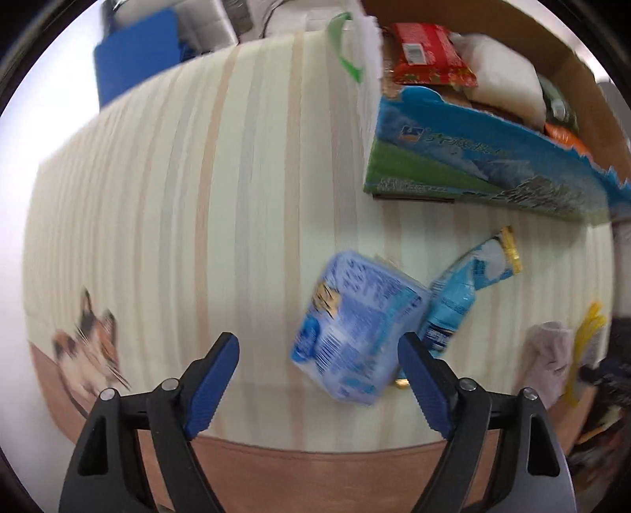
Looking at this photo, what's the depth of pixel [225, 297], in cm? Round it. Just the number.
21
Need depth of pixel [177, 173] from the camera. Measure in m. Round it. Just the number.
0.22
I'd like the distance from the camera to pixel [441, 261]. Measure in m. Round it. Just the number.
0.19
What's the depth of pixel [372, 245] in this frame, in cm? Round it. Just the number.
20
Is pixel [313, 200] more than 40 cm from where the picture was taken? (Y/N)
N
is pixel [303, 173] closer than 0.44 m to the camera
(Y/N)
Y
